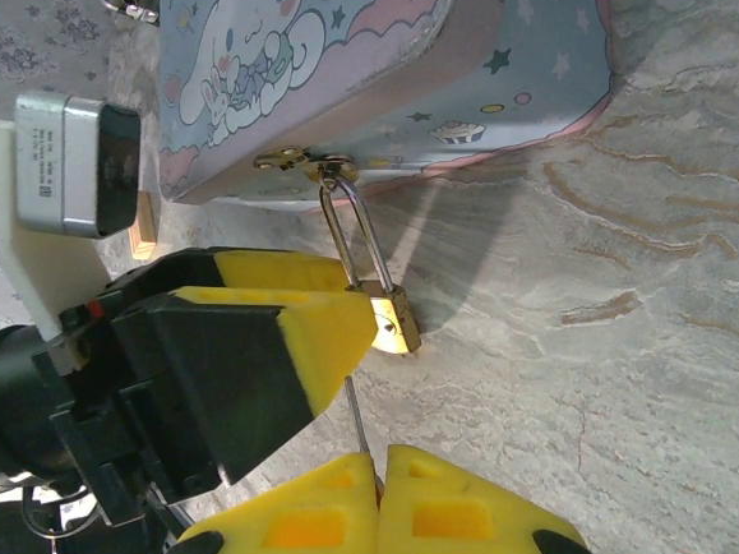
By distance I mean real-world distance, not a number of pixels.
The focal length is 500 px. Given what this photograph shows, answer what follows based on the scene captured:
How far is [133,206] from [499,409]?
0.455ft

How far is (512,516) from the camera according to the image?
0.217 feet

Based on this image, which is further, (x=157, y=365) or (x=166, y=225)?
(x=166, y=225)

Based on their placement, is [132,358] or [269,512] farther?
[132,358]

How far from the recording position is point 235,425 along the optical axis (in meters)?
0.139

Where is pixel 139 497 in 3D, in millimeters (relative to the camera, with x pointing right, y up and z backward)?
(-65, -62, -138)

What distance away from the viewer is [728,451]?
12.1 cm

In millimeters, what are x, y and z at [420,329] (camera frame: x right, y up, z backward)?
(21, -22, -202)

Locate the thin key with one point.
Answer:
(359,425)

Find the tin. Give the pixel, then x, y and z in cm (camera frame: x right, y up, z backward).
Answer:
(383,70), at (0.3, 4.5, -10.9)

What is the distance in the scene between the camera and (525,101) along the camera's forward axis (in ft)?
0.436

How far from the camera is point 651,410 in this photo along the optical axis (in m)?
0.135

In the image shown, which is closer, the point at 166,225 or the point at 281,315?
the point at 281,315

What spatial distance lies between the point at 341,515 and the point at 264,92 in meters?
0.124

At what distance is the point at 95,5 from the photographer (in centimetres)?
62.4

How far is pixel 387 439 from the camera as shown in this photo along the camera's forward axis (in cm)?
21.5

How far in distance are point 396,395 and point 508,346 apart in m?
0.061

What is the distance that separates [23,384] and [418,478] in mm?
138

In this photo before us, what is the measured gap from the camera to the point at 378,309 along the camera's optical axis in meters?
0.195
